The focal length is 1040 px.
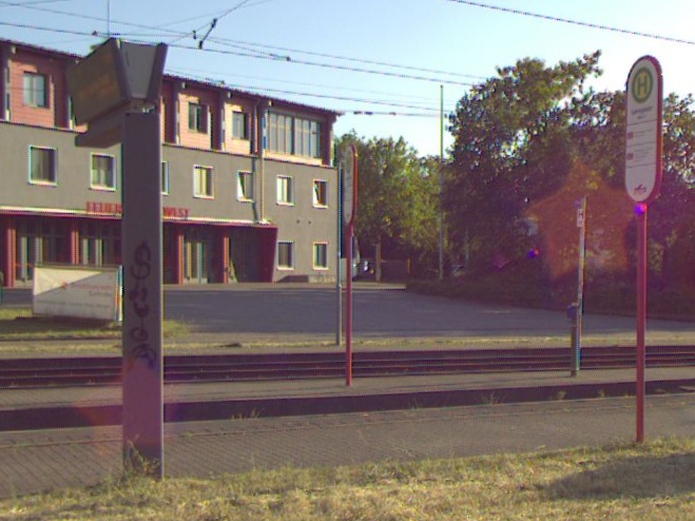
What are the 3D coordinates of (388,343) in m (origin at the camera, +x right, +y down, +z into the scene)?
(0.97, 1.84, 23.90)

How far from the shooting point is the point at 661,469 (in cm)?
848

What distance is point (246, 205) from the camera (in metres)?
69.0

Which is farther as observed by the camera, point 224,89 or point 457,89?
point 224,89

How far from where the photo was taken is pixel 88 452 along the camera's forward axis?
9385mm

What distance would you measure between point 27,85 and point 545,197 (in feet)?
91.8

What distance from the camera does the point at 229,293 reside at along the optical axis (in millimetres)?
48671

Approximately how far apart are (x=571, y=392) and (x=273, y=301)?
31541 mm

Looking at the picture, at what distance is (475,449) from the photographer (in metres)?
9.46

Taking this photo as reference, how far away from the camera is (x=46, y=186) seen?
5583cm

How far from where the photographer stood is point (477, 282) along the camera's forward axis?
2260 inches

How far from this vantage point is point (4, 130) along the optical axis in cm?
5379

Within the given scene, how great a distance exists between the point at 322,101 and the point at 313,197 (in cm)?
664

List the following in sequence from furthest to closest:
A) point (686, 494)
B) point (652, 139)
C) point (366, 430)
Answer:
point (366, 430) > point (652, 139) > point (686, 494)

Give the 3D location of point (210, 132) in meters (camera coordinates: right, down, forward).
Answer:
(-8.60, -7.79, 66.70)

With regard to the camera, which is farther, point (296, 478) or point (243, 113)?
point (243, 113)

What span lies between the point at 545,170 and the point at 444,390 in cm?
4318

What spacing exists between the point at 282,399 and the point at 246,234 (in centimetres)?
5567

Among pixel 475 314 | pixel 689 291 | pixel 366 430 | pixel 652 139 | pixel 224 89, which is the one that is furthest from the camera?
pixel 224 89

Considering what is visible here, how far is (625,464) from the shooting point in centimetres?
860

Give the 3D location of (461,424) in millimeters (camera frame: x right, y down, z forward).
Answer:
(1244, 1714, 11196)

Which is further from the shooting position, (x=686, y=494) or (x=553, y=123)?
(x=553, y=123)

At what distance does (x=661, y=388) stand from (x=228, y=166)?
174ft
